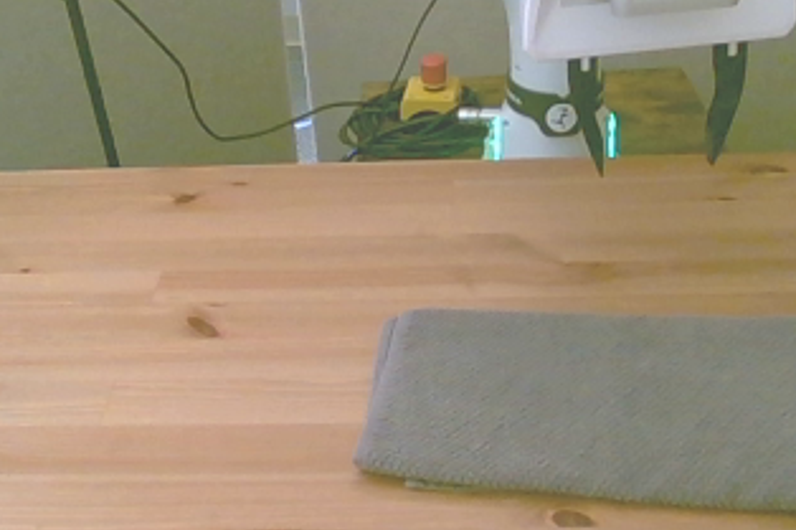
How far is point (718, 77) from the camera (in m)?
0.74
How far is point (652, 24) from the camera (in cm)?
71.5
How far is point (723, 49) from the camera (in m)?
0.73
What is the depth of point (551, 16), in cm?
71.3
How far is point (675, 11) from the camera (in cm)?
71.1
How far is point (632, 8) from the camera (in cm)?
71.0
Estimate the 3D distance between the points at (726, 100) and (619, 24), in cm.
10.6
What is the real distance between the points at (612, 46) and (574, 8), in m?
0.04
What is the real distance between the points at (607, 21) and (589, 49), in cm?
2.3
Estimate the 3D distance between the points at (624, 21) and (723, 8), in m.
0.07
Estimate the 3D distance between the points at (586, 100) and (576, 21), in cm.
6.4
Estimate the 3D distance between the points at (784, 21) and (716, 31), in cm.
4.8
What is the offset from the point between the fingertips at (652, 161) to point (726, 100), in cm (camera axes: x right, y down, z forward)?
4.7, -4.3, -3.5
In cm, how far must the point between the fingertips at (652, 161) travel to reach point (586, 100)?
8.0
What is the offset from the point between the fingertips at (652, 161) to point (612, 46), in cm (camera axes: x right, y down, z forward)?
-4.4, -7.8, -6.2
